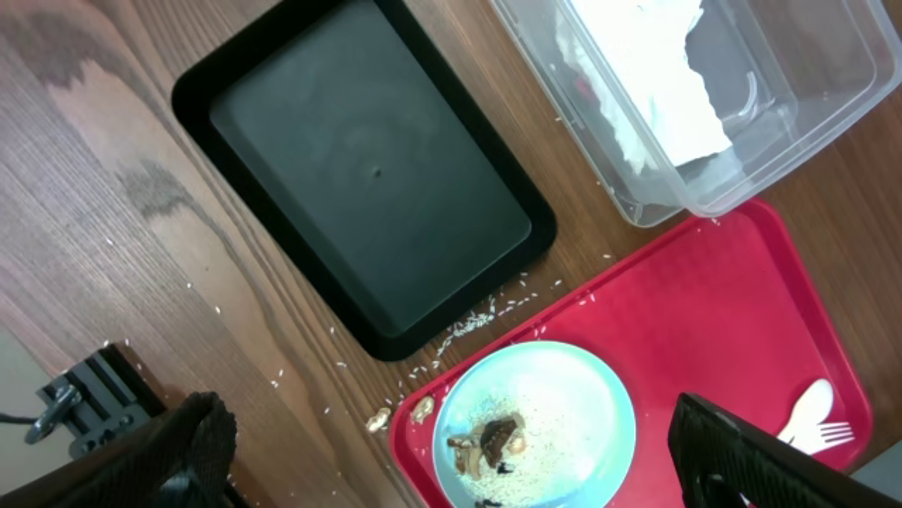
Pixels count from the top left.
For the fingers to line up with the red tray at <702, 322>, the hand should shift 239 mm right.
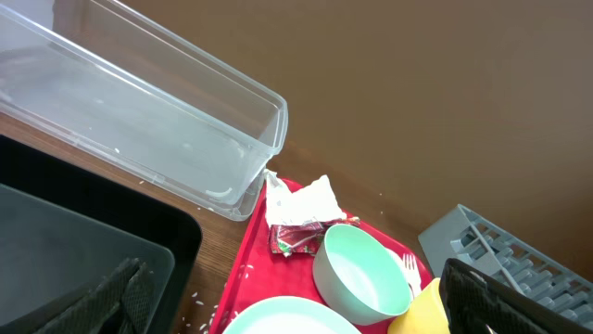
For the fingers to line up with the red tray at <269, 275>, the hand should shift 30 mm left.
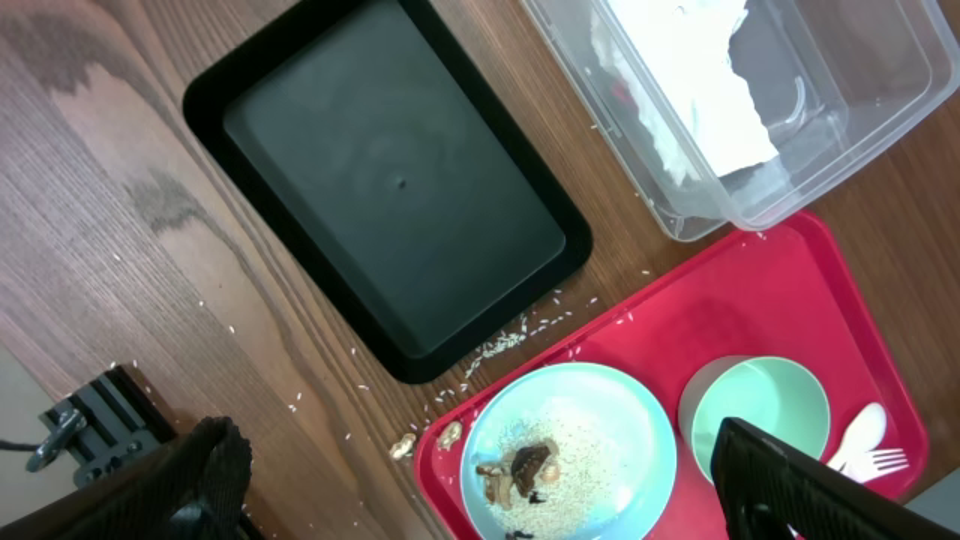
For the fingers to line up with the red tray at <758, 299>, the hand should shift 248 mm right.
